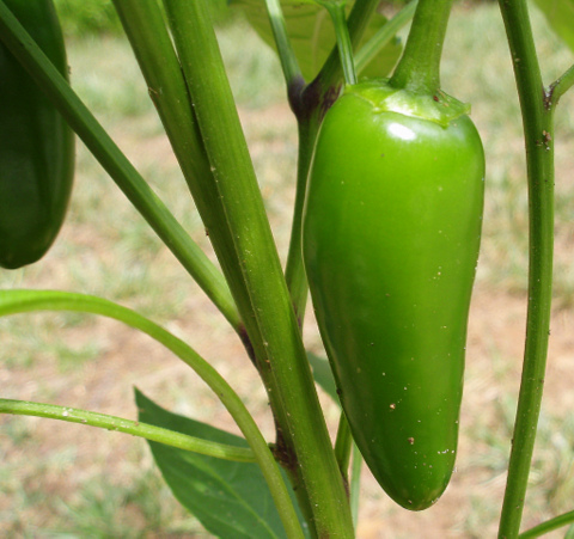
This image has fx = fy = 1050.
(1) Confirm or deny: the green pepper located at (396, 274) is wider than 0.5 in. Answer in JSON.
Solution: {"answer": true}
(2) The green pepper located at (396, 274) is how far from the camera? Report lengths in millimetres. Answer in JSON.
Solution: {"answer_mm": 178}
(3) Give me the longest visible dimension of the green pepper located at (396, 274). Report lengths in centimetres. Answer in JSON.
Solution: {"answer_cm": 7.3}
